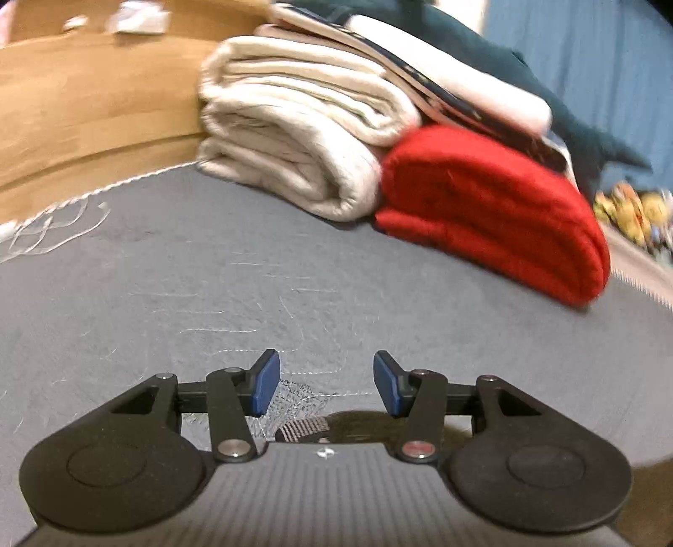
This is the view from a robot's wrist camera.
measured distance the surface at (85, 312) to the surface at (348, 154) (m) ... 0.59
farther from lens, the surface at (151, 512) or the surface at (177, 239) ... surface at (177, 239)
depth to the surface at (565, 381) (m) ... 0.37
the surface at (85, 312) distance from lens (m) ... 0.31
proximity winner the surface at (348, 154) vs the surface at (294, 319) ... surface at (294, 319)
the surface at (294, 319) ↔ the surface at (123, 170) distance (m) ... 0.69
lens-to-surface at (123, 170) distance (m) ... 0.67
